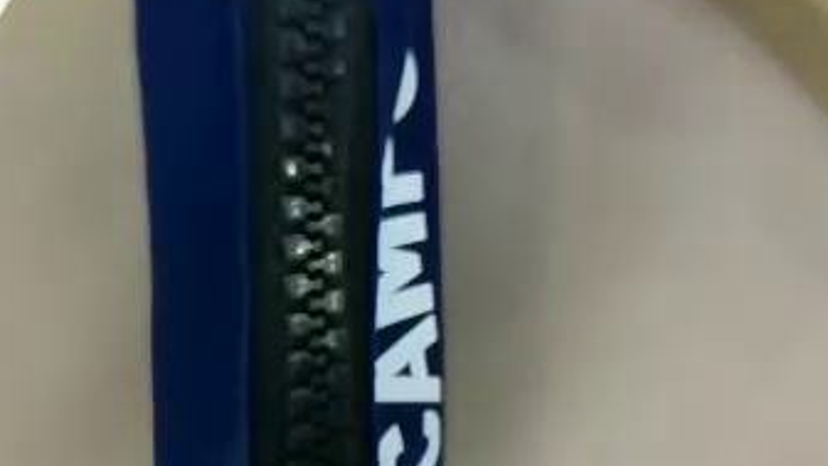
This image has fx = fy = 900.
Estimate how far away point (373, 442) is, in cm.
19.6
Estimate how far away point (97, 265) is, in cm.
27.1
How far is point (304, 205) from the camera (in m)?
0.17
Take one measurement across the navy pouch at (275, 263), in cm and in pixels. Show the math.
True span ≈ 8.2 cm
Opposite edges: (154, 266), (439, 261)
Apparent span = √((439 - 154)² + (266 - 261)²) = 285 px
